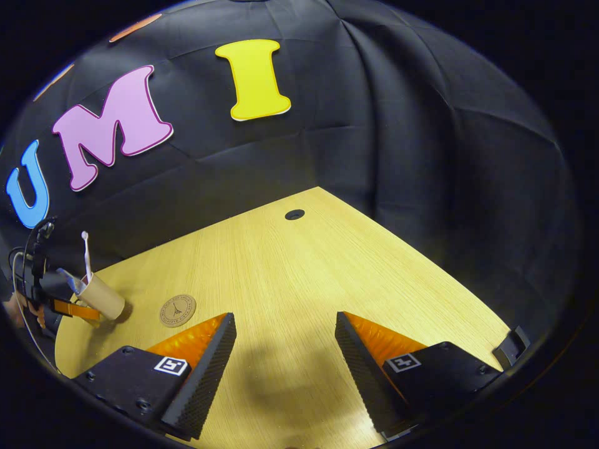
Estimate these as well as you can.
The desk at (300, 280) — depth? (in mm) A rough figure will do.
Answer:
307mm
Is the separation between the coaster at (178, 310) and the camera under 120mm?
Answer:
no
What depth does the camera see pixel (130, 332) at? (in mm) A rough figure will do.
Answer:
221mm
